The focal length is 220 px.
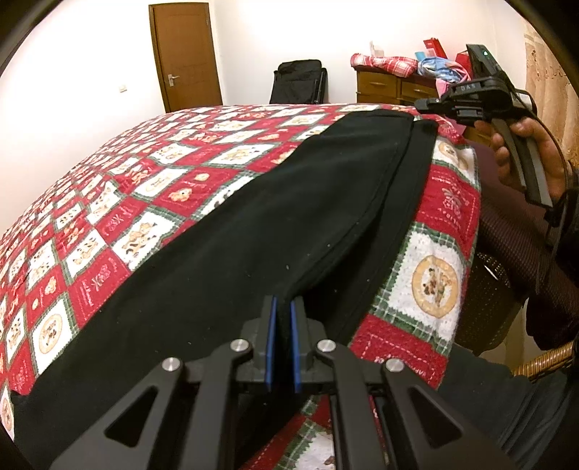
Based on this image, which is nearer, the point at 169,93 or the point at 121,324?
the point at 121,324

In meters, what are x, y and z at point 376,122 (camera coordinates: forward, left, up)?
(0.270, -0.139, 0.185)

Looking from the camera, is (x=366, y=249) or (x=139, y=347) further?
(x=366, y=249)

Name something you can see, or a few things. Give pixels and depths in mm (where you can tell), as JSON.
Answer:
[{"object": "cluttered wooden dresser", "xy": [391, 85], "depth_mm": 1088}, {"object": "brown door", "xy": [185, 54]}, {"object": "dark woven chair", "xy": [507, 260]}, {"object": "red patchwork quilt", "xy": [145, 174], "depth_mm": 363}, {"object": "black suitcase", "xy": [300, 81], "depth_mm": 1826}]

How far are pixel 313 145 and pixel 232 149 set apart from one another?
16.2 centimetres

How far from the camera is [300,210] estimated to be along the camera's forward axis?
0.562 ft

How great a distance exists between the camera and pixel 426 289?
14.7 cm

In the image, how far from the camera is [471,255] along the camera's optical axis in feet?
0.55

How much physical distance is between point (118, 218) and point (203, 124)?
48.6 centimetres

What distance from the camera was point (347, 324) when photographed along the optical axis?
137 millimetres

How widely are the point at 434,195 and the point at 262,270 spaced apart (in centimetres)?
18.5

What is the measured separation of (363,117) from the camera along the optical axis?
28.8cm

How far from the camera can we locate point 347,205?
172 millimetres

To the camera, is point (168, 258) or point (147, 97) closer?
point (168, 258)

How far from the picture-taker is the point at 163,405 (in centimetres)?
4.4

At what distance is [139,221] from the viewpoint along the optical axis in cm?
24.8

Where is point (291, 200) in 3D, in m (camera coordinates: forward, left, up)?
(0.180, -0.008, 0.038)

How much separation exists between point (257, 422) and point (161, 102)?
9.306ft
